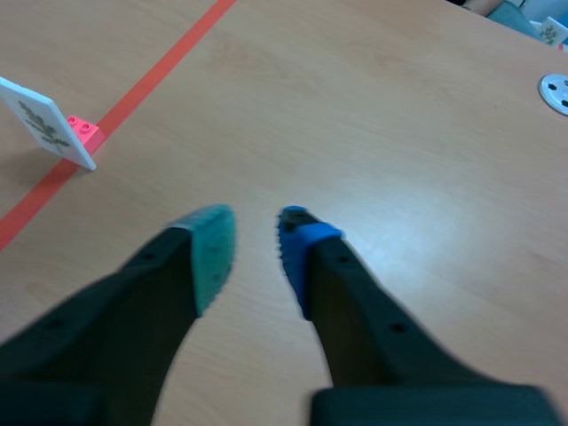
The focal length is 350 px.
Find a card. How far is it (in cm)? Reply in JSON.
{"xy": [40, 123], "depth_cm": 29.1}
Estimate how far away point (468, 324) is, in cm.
33.5
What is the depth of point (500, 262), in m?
0.369
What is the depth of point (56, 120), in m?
0.274
